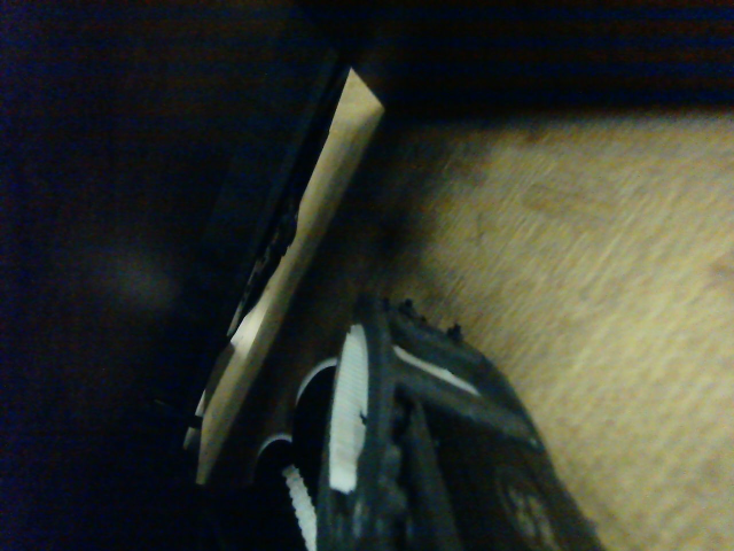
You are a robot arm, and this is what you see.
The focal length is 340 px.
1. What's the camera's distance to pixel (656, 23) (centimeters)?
6.9 centimeters
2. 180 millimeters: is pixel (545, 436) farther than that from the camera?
no
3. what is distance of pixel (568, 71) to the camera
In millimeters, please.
97 millimeters
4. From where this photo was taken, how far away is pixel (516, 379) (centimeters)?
8.8 centimeters
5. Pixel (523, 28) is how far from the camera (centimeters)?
9.6 centimeters
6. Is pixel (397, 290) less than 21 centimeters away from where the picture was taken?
yes
